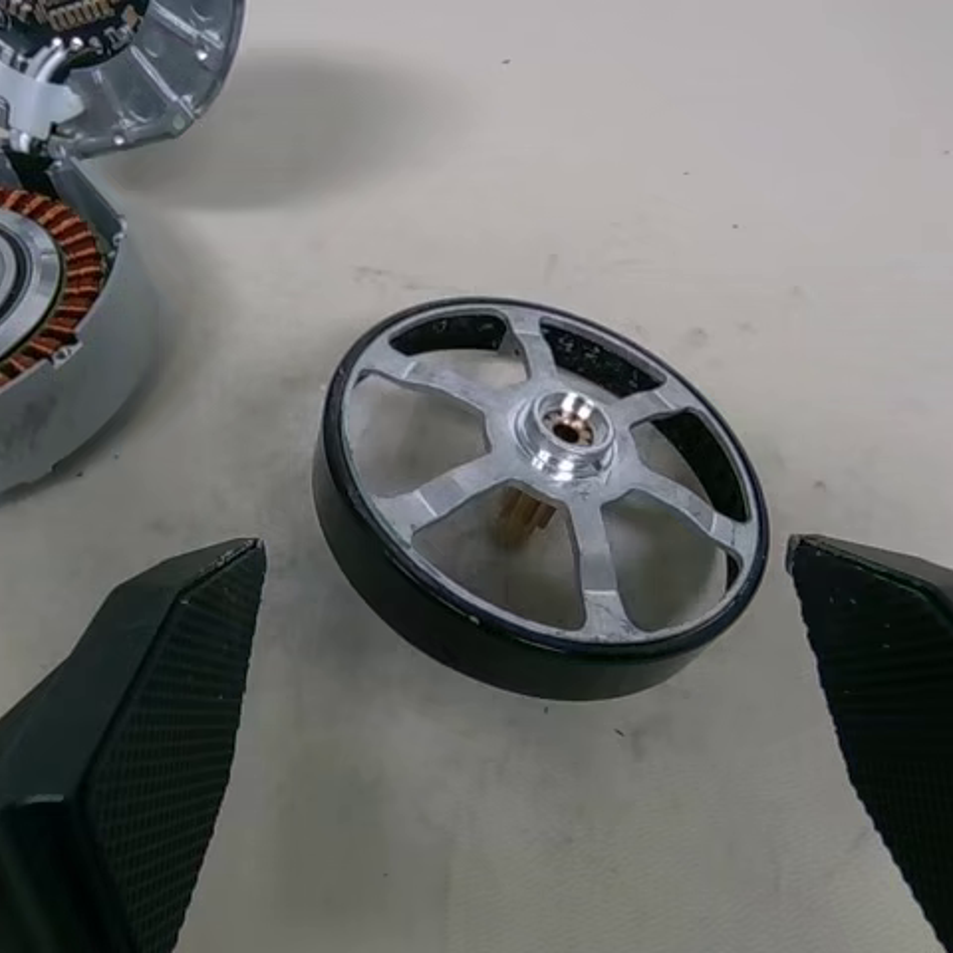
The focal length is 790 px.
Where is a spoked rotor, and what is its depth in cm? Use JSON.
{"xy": [541, 483], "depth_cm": 13.0}
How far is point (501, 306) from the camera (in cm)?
15.4
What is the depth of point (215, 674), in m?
0.084
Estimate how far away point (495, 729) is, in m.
0.129
